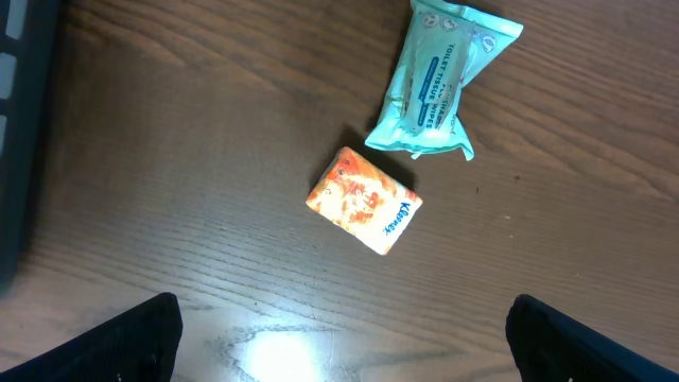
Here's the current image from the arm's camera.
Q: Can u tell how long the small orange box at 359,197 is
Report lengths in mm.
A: Around 73 millimeters
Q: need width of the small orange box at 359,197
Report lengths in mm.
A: Around 51 millimeters
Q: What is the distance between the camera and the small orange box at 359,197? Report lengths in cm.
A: Around 25.6 centimeters
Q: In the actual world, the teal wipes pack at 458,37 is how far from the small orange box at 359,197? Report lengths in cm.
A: Around 13.4 centimeters
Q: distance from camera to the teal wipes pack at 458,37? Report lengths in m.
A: Around 0.242 meters
